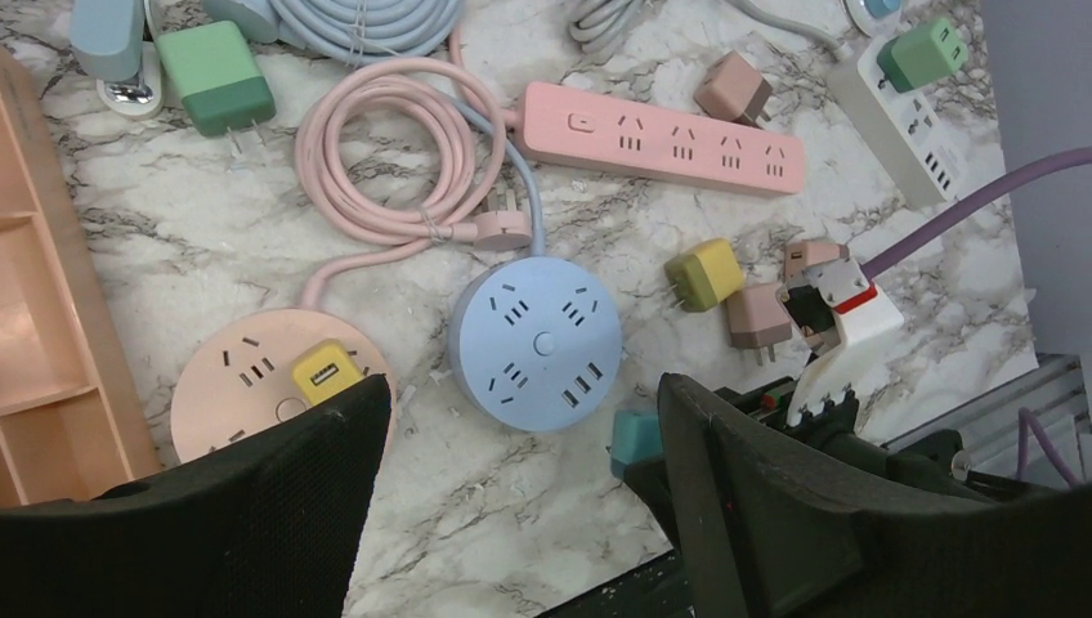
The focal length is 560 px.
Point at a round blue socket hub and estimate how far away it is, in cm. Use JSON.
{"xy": [536, 325], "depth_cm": 34.2}
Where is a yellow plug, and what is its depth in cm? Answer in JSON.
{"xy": [323, 370], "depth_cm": 25.4}
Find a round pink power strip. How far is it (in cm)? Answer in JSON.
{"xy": [237, 393], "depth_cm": 28.0}
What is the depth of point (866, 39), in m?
0.491
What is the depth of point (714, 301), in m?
0.396
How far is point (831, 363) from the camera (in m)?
0.258
